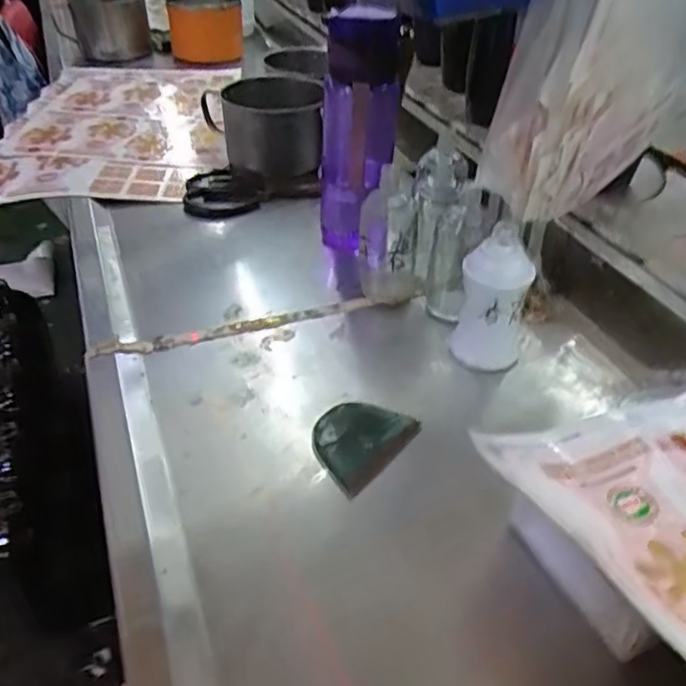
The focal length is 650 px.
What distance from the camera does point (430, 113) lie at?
0.920 m

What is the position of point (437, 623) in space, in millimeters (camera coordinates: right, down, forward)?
(59, 176, 405)

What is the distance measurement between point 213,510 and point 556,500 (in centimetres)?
21.7

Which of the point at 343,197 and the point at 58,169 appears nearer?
the point at 343,197

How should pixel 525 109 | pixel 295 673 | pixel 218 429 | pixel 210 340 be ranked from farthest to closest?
pixel 210 340 > pixel 218 429 > pixel 525 109 > pixel 295 673

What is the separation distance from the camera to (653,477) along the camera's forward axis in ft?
1.213

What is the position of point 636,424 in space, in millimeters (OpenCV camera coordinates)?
(183, 51, 404)

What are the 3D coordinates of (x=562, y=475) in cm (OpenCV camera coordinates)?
(12.4, 7.5, 36.7)

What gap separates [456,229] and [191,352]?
9.78 inches

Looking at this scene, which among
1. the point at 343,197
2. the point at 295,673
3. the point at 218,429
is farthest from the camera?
the point at 343,197

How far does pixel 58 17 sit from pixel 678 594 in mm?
1130

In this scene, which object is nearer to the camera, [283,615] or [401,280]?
[283,615]

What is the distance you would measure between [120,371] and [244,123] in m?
0.352

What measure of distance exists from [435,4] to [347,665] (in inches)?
15.89

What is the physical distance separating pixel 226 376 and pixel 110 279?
0.163 metres

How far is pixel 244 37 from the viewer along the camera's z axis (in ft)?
3.750

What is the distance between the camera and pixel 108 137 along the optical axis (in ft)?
2.639

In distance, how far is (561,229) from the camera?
2.026ft

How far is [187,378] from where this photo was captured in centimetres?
51.9

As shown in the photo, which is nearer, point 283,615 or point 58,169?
point 283,615

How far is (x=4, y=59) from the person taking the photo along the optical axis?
1082 millimetres

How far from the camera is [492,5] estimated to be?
16.22 inches

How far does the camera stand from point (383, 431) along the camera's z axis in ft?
1.550
